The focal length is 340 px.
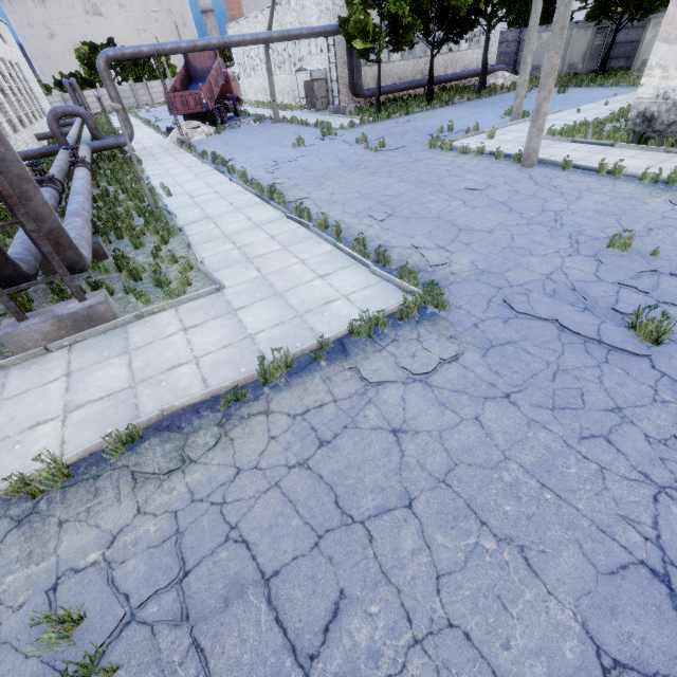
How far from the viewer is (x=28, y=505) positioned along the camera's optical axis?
4059 mm

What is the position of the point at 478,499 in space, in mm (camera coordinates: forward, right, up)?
(3547, 1469, -1690)

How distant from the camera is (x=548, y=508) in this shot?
3412 millimetres

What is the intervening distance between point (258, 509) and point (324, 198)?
10.4 meters

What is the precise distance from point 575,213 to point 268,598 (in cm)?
1027

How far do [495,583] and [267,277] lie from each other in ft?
21.9

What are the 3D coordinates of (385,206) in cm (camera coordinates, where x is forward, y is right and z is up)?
(1038, 144, 404)

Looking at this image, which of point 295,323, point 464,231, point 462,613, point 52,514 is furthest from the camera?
point 464,231

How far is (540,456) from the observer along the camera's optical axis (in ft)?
12.6

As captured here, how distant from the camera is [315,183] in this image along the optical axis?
13125 millimetres

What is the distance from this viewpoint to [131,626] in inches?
120

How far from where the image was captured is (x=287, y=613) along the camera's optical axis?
2994mm

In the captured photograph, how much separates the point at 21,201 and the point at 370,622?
7767 millimetres

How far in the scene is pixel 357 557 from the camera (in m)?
3.26

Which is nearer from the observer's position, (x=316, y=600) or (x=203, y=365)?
(x=316, y=600)

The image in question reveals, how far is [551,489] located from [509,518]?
60cm

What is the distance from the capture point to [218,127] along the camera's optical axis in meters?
26.5

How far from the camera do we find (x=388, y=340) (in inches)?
221

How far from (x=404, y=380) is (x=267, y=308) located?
10.7 feet

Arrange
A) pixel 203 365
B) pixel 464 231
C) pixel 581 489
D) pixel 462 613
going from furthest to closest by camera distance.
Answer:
pixel 464 231, pixel 203 365, pixel 581 489, pixel 462 613

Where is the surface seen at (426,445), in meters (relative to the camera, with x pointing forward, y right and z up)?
(4.09, 1.07, -1.30)

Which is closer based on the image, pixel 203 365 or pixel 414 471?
pixel 414 471

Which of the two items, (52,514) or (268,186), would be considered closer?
(52,514)
